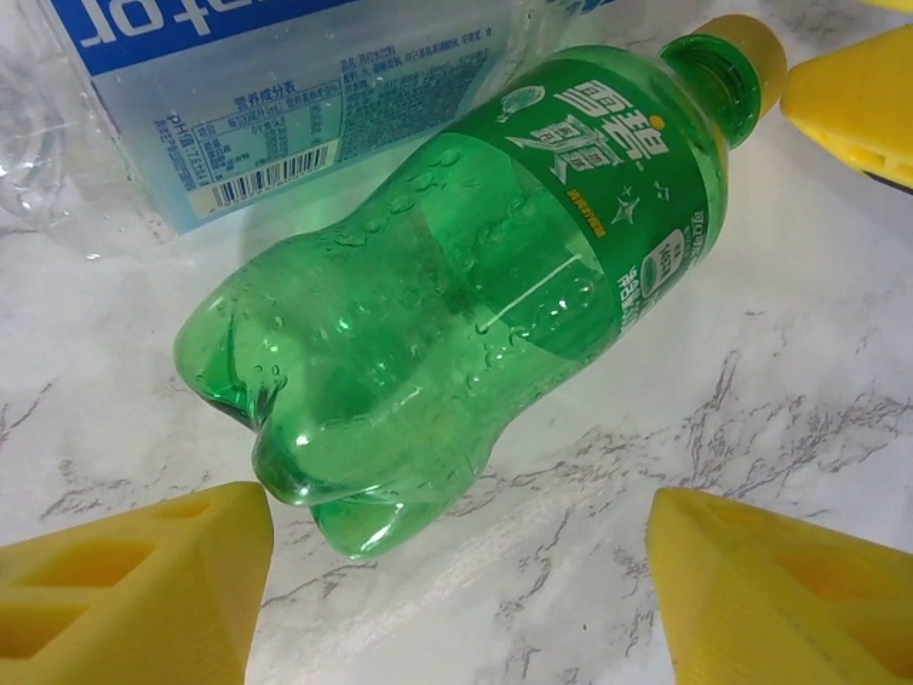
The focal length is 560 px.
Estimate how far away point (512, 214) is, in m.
0.099
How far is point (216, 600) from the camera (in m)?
0.076
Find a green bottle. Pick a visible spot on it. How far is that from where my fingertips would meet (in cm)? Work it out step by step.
Where the fingertips would meet: pixel (460, 514), depth ≈ 9.5 cm
Green bottle: pixel (385, 338), depth ≈ 9.1 cm
Ahead = object depth - fingertip depth = 9.1 - 9.5 = -0.4 cm
Right of the fingertips ≈ -1.2 cm
Down from the fingertips ≈ -3.0 cm
Distance = √(ahead² + right² + down²) = √((-0.4)² + (-1.2)² + (-3.0)²) = 3.3 cm
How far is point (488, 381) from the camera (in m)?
0.099
